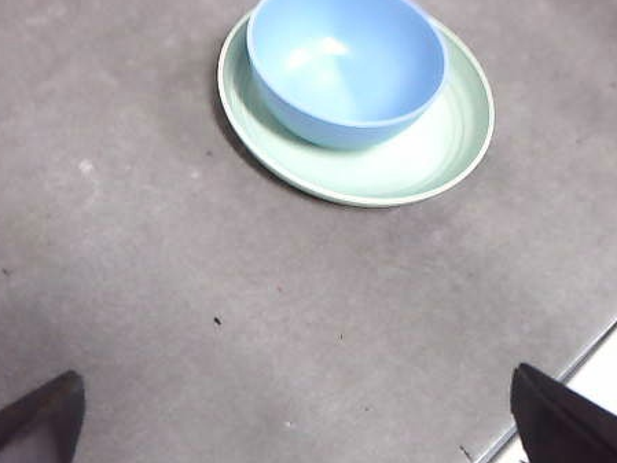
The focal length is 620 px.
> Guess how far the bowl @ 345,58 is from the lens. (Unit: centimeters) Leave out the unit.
47.2
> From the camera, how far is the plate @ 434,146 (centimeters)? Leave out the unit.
46.4
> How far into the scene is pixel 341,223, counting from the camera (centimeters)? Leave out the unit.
41.4
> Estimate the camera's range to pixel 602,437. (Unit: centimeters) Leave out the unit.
9.1
